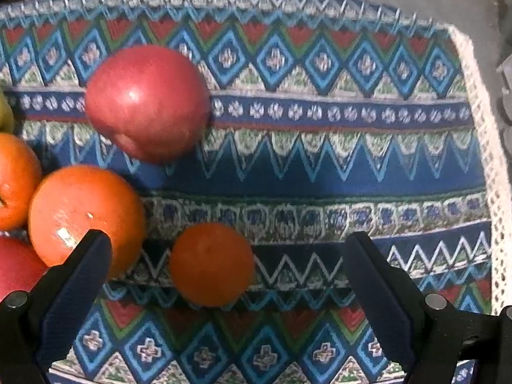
Does the orange at [211, 264] measure wider than 2 centimetres across? (Y/N)
Answer: Y
In this picture, how far from the camera is the orange at [211, 264]? Write numbers in words.
Answer: Fifteen centimetres
Checking: how far is the orange at [211, 264] from the blue patterned cloth at [342, 127]? Write numbers in words.
Answer: Thirteen centimetres
